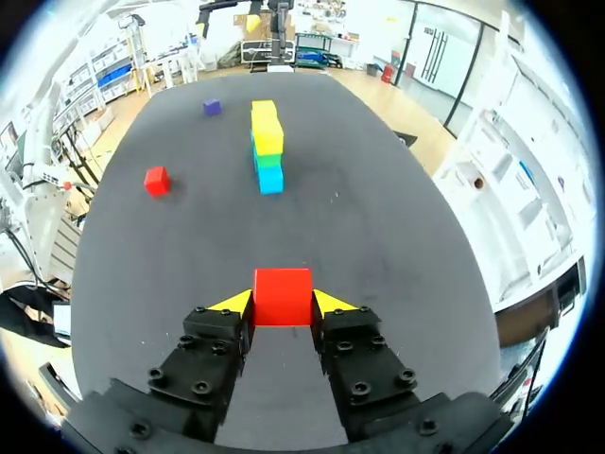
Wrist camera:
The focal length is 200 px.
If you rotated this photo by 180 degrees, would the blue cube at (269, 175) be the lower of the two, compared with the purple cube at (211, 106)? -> No
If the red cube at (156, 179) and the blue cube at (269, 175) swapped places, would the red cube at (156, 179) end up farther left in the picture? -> No
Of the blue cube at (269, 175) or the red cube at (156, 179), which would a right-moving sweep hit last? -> The blue cube
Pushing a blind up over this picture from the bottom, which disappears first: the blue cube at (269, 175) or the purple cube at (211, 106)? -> The blue cube
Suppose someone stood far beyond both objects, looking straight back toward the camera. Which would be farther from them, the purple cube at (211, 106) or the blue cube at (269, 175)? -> The blue cube
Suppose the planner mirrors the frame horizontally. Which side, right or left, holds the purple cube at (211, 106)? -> Right
